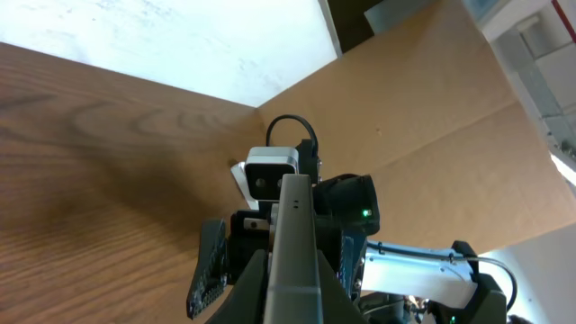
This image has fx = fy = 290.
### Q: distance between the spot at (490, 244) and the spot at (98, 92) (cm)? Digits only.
110.9

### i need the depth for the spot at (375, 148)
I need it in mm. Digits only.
1015

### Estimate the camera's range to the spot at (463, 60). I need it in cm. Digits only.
90.3

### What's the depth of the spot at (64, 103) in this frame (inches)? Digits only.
14.7

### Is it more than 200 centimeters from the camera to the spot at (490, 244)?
No

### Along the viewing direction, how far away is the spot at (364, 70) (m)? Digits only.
1.003

